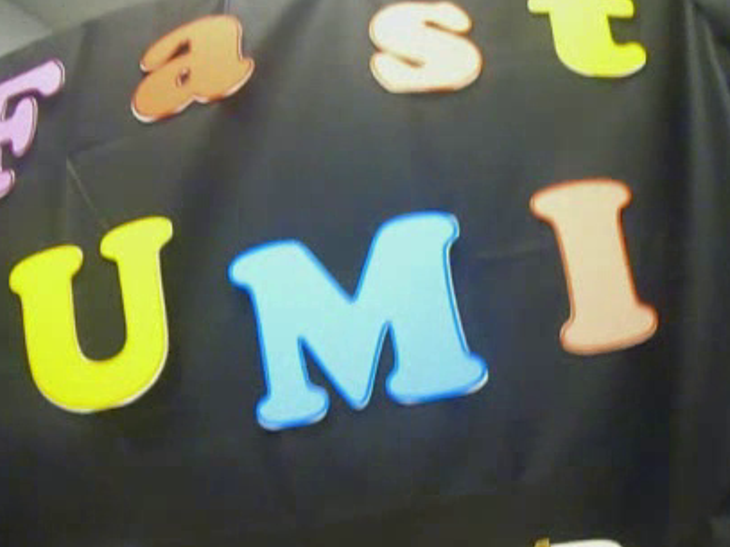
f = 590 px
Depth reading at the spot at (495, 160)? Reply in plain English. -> The camera is 929 millimetres from the spot at (495, 160).
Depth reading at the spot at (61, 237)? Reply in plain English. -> Close to 928 millimetres.
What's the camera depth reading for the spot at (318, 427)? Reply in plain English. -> I'd say 844 millimetres.
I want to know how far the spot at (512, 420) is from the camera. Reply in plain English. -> It's about 838 millimetres away.
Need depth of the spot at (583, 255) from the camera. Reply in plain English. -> It's about 888 millimetres away.
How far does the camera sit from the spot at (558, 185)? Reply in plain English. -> The camera is 925 millimetres from the spot at (558, 185).
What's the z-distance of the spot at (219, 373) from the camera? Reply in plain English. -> 867 millimetres from the camera.
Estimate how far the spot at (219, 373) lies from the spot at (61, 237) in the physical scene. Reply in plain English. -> 418 millimetres
